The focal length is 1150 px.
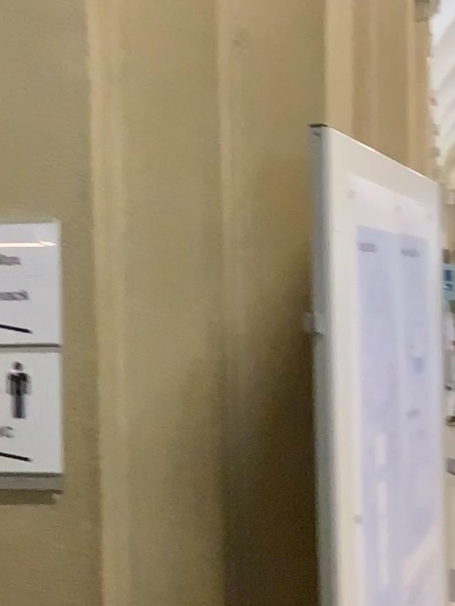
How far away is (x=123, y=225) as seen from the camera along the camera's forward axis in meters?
1.99

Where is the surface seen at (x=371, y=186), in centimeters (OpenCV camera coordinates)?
(26, -21, 212)

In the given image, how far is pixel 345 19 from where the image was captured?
2.30 metres

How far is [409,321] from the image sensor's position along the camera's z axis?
2345mm

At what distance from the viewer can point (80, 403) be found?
1.90 m

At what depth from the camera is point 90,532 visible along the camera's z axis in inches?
75.1

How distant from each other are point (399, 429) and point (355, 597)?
0.53 meters

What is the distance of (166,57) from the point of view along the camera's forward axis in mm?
2034

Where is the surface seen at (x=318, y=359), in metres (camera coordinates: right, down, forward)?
(0.13, 0.08, 1.71)

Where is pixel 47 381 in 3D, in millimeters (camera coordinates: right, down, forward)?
(-302, 132, 1916)

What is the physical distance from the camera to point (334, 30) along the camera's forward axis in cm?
222

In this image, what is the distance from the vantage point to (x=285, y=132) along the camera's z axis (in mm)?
2176

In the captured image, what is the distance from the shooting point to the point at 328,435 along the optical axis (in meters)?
1.71
